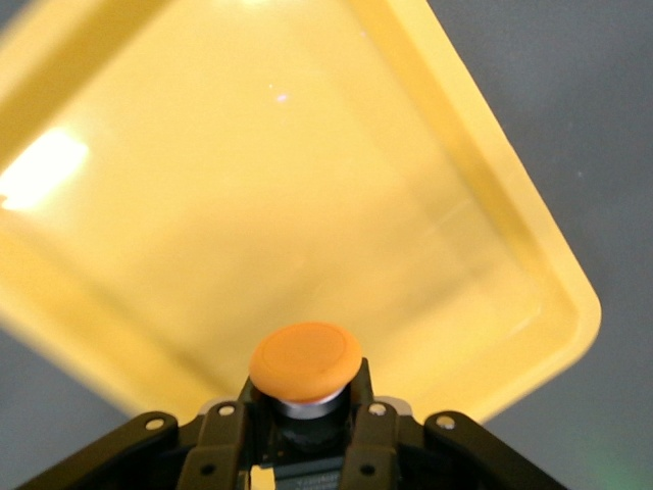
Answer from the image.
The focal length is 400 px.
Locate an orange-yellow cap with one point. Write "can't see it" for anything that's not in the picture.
(306, 359)
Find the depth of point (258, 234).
23.4 centimeters
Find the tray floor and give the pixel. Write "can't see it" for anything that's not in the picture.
(306, 153)
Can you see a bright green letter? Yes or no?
no
